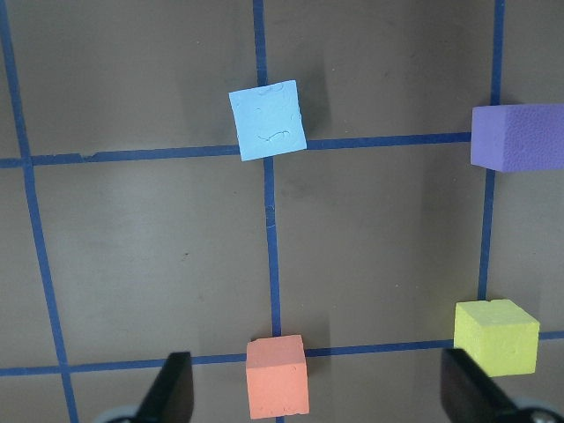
Query: fingers -> the resting block at column 277, row 372: lateral, vertical, depth?
Result: 1.9 cm to the left, 13.2 cm down, 24.1 cm forward.
